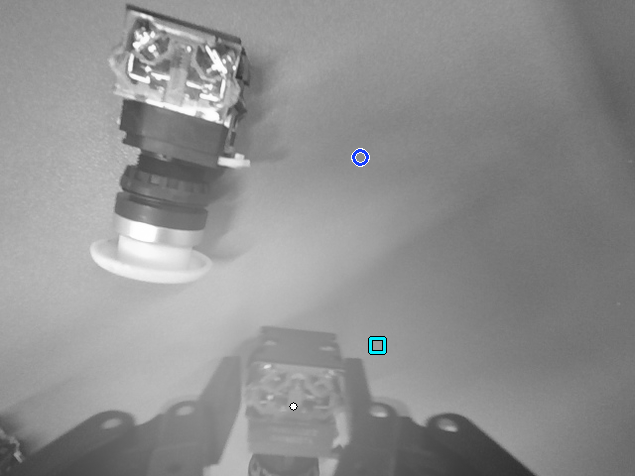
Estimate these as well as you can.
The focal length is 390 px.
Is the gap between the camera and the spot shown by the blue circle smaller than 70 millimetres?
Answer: No
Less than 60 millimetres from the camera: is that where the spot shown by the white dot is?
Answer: No
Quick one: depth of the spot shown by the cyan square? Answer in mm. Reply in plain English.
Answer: About 167 millimetres from the camera.
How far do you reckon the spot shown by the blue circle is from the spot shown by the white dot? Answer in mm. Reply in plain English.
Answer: My estimate is 97 millimetres.
